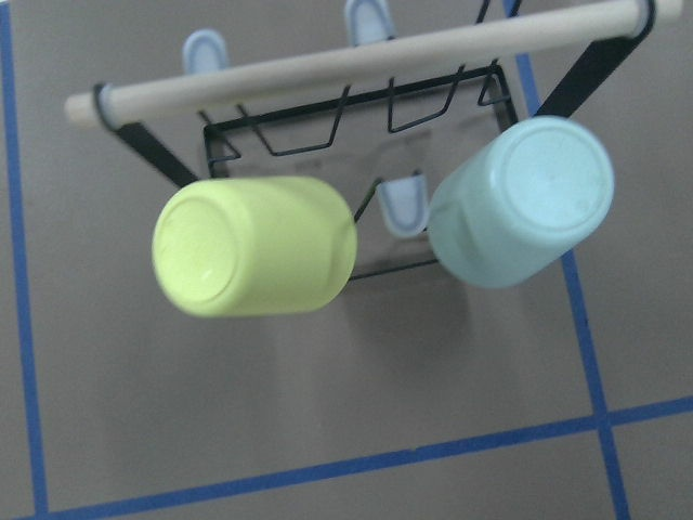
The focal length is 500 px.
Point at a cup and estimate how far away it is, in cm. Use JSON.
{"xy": [244, 246], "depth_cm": 20.9}
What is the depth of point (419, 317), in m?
0.366
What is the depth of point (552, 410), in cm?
35.5
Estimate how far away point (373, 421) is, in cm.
35.9
